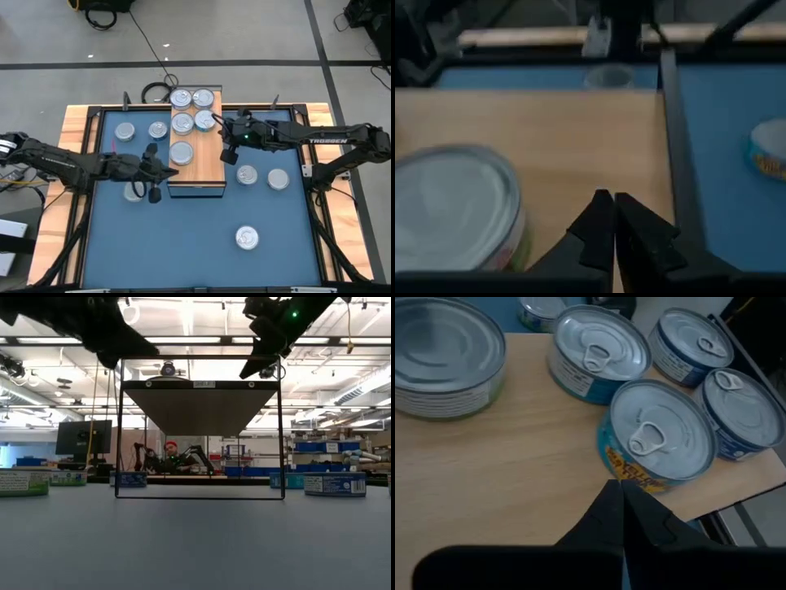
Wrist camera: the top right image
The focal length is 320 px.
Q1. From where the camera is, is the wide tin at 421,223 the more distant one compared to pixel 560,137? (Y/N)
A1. N

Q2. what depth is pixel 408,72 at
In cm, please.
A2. 58.1cm

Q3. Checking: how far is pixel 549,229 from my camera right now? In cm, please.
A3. 16.4cm

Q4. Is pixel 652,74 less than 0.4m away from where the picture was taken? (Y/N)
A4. N

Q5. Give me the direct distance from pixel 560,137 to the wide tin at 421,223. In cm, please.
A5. 10.7cm

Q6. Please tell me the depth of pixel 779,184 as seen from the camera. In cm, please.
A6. 36.2cm

